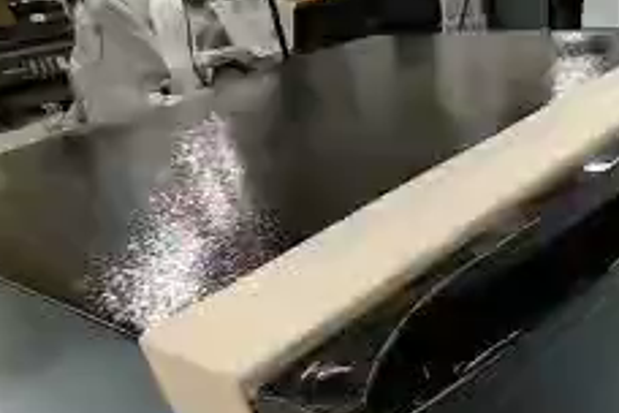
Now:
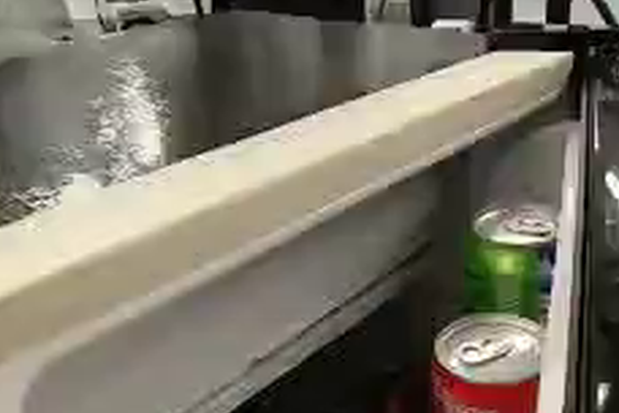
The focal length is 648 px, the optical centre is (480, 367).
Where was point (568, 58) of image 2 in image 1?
out of view
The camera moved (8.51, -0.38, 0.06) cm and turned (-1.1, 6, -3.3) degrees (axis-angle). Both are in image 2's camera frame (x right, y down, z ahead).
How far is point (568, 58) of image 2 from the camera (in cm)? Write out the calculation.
Match in image 1: out of view, so can't triangulate
Depth ~ 44.9 cm
